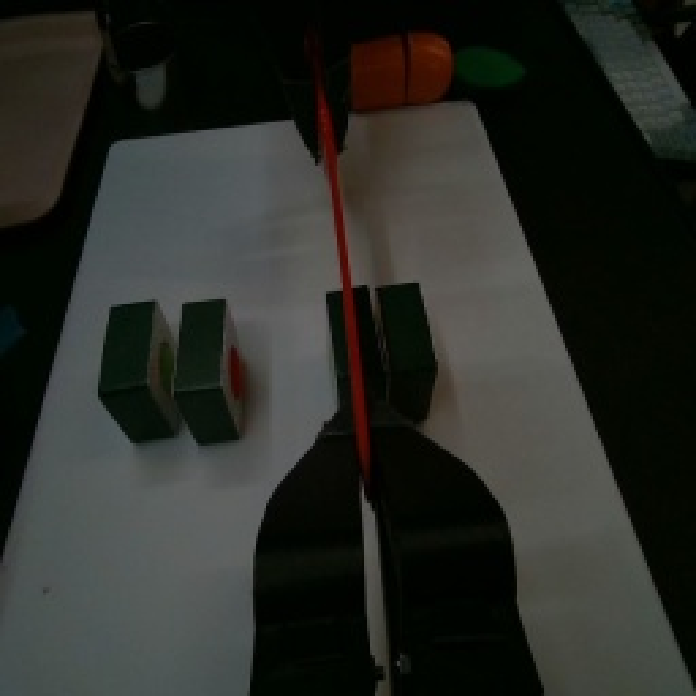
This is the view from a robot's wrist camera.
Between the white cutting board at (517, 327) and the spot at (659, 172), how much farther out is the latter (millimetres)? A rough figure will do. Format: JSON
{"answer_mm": 52}
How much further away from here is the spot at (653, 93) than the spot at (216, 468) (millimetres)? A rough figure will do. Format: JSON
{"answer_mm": 239}
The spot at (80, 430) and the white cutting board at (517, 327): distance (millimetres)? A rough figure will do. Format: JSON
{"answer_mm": 214}
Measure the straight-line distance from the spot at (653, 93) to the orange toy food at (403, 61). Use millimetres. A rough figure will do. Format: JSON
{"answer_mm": 314}
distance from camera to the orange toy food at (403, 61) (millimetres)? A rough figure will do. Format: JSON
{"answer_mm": 274}
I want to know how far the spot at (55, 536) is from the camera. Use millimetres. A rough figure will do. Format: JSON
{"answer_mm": 171}
